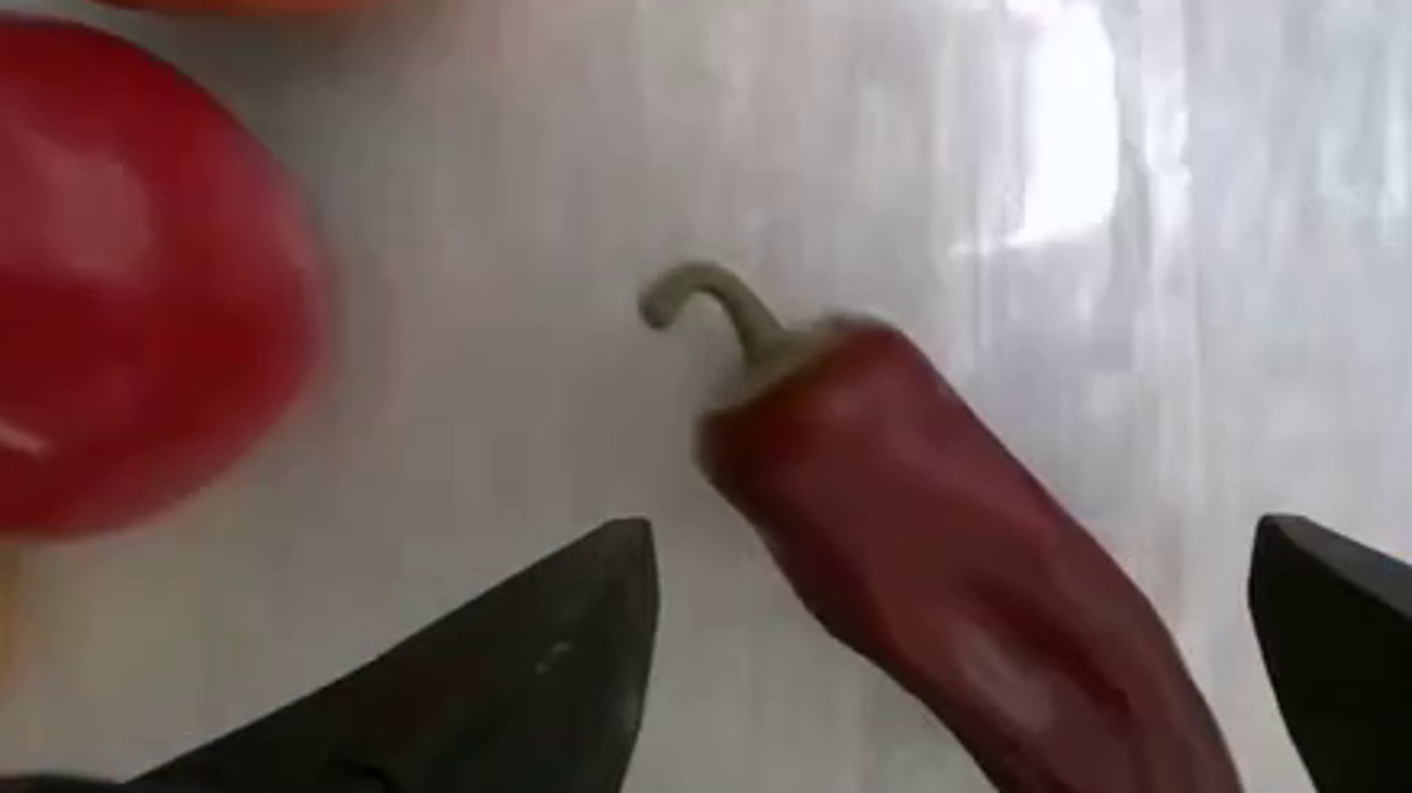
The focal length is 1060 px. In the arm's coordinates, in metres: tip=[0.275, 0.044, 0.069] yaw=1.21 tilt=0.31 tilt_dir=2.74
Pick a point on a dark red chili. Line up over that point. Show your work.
Dark red chili: at (959, 594)
Where the gripper would land: (926, 502)
Offset right in the picture ≈ 0.004 m
Offset up in the picture ≈ -0.014 m
Picture right, in the arm's axes = (cos(yaw), sin(yaw)) = (cos(1.21), sin(1.21)) = (0.353, 0.936)
Picture up, in the arm's axes = (-sin(yaw), cos(yaw)) = (-0.936, 0.353)
Move = offset right * picture right + offset up * picture up = 0.004 * (0.353, 0.936) + (-0.014) * (-0.936, 0.353) = (0.015, -0.001) m
Goal = tip + move = (0.275, 0.044) + (0.015, -0.001) = (0.290, 0.043) m
Distance to move = sqrt(0.015^2 + (-0.001)^2) = 0.015 m
Already lined up (within 0.02 m)? 0.015 < 0.02, so yes
